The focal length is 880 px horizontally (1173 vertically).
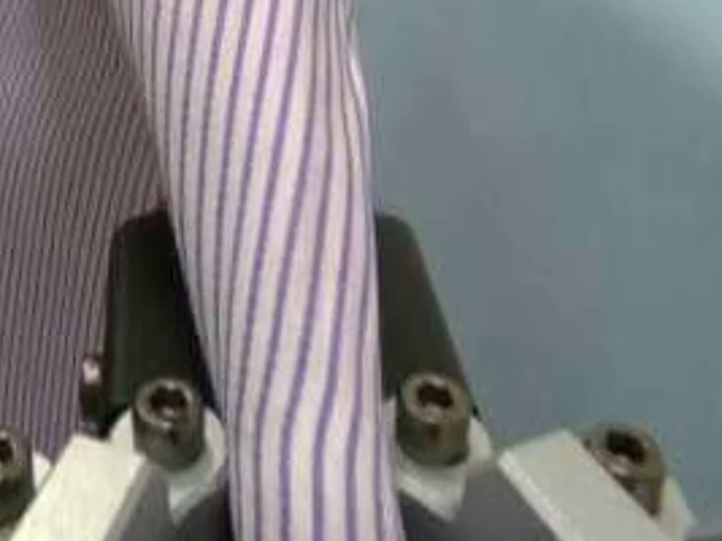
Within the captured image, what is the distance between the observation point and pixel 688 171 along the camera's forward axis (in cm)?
67.8

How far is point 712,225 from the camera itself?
0.66 metres

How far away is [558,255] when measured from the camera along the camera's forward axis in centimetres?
73.7

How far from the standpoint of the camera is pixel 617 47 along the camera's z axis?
27.82 inches

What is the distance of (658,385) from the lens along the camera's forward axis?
0.70m

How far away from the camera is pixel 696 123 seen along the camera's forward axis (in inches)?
26.49

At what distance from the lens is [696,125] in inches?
26.48

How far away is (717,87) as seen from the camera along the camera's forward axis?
0.67 m

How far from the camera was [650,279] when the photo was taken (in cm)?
70.4
